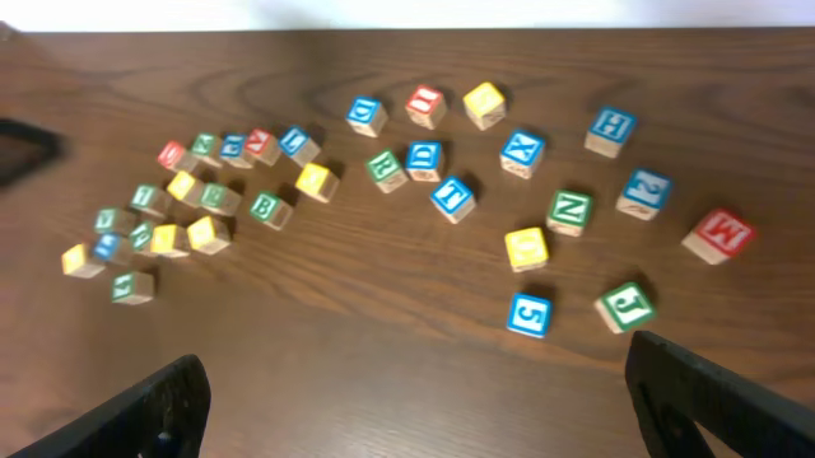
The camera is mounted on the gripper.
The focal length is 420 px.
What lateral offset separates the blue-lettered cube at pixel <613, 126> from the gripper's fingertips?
right by 7.4 inches
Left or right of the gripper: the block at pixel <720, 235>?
right
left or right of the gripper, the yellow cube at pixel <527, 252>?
right
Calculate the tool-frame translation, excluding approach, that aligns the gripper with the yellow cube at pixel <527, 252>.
right by 4.2 inches; down by 3.9 inches
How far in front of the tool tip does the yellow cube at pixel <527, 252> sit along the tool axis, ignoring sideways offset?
around 9.7 inches
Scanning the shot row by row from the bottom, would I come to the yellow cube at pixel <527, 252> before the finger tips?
no
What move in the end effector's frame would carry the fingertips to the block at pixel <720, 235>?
right by 9.7 inches; down by 2.7 inches; forward by 8.7 inches
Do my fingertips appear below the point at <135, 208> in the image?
yes
